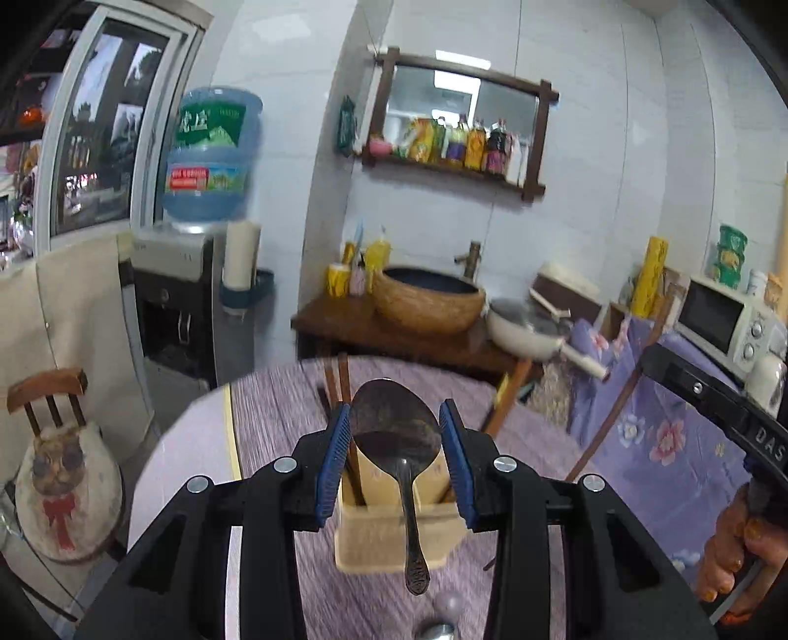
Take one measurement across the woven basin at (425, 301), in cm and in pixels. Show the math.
Real span: about 34.5 cm
Opposite edges: (372, 290), (480, 314)
Span in pixels = sqrt((480 - 372)^2 + (314 - 290)^2) = 111 px
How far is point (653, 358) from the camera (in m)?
0.117
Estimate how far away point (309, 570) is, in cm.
25.0
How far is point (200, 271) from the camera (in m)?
0.609
